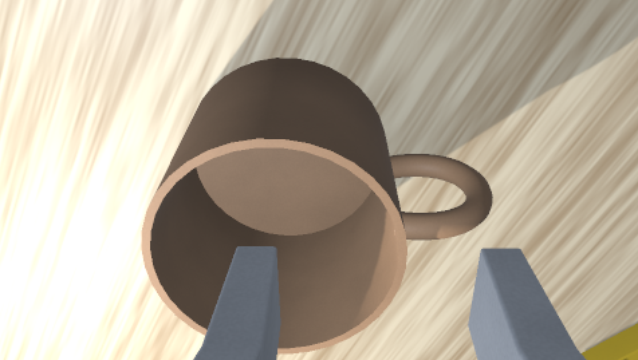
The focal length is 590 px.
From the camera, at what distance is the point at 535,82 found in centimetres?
25.5

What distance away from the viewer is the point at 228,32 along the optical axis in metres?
0.247

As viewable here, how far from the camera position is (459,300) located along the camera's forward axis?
0.315 metres

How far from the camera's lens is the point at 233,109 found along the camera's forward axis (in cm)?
20.8

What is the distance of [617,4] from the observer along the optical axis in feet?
0.785

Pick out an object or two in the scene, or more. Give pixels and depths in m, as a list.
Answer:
- mug (295, 202): 0.281 m

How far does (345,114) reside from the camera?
0.708 ft

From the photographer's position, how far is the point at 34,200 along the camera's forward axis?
287 millimetres

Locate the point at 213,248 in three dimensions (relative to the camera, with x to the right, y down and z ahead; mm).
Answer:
(-46, 30, 257)

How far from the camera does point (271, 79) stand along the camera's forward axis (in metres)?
0.228

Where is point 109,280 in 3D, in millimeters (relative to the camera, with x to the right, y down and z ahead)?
(-111, 53, 311)
